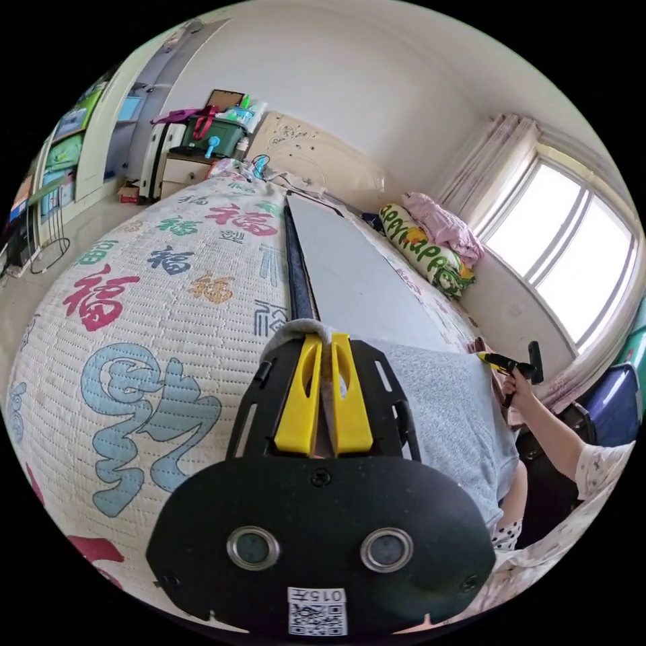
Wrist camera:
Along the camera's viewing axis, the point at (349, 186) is 1782 mm out.
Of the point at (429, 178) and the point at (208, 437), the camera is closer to the point at (208, 437).
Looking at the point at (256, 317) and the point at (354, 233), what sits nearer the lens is the point at (256, 317).
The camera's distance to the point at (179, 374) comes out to 178 mm.
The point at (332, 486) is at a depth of 44 mm.
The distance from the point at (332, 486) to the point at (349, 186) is 2424 mm.
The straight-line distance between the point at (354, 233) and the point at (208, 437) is 1125 mm.
